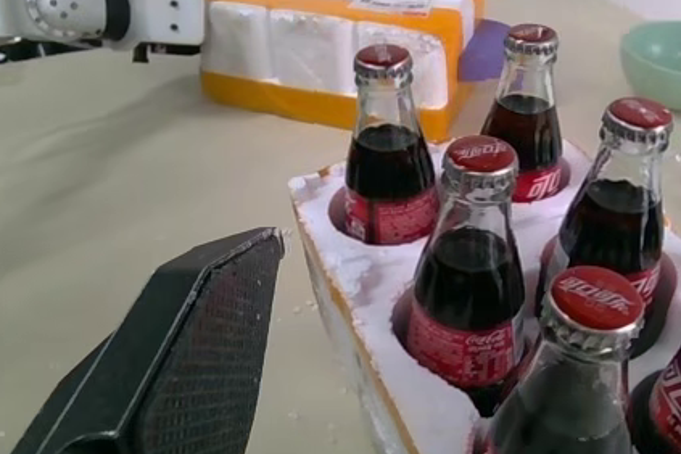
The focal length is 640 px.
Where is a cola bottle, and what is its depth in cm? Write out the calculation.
Position in the image: (469, 282)
Edge pixels: (418, 266), (522, 281)
Size in the image = √((522 - 418)² + (281 - 266)²) = 105 px
Real size ≈ 4.2 cm
Distance from the camera = focal length × real size / size in the image = 640 × 4.2 / 105 = 25.6 cm
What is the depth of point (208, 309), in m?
0.073
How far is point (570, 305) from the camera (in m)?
0.177
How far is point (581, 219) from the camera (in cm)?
27.3
